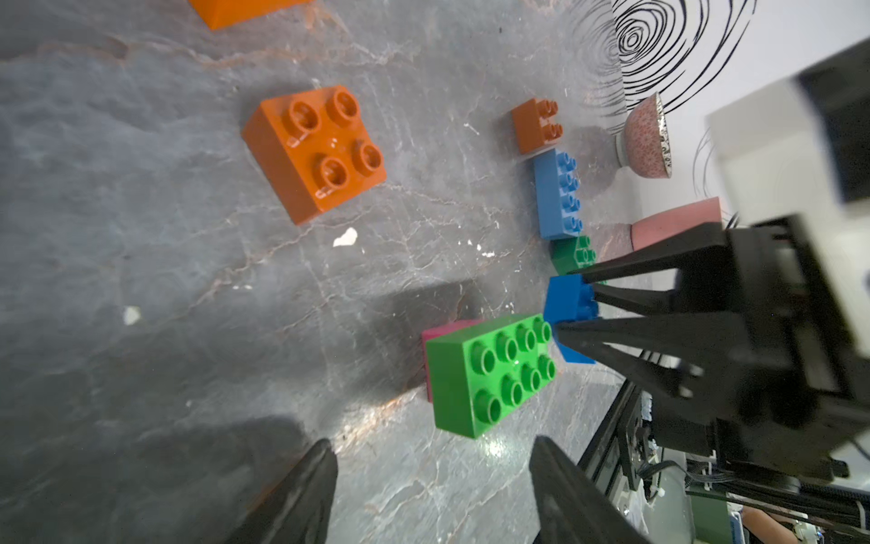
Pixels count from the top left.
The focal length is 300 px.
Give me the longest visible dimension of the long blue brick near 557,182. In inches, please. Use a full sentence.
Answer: At its longest, the long blue brick near 557,182 measures roughly 2.6 inches.
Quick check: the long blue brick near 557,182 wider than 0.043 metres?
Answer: Nope.
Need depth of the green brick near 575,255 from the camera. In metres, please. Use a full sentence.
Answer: The green brick near 575,255 lies at roughly 0.246 metres from the camera.
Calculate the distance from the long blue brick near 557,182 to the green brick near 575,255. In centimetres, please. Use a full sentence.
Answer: distance from the long blue brick near 557,182 to the green brick near 575,255 is roughly 5.7 centimetres
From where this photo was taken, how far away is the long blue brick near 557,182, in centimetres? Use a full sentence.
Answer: In camera coordinates, the long blue brick near 557,182 has a depth of 23.5 centimetres.
